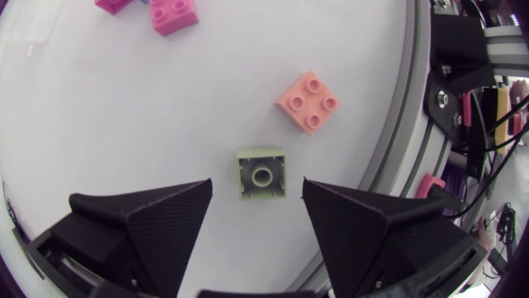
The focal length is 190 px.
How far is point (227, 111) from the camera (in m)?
0.132
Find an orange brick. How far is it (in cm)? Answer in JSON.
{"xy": [307, 101], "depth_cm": 11.5}
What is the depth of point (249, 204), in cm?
14.6
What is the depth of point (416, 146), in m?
0.105
